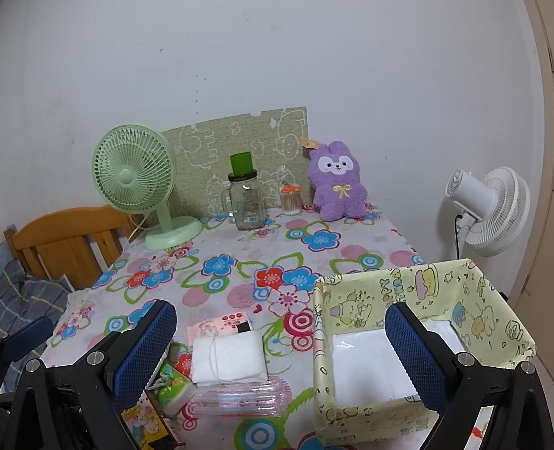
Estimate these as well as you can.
* **viewer distance to the white floor fan at (488,208):** 54.6 cm.
* **the yellow cartoon-print box at (370,303) depth value:** 26.2 cm.
* **distance from camera to the spot at (68,187):** 71.3 cm.
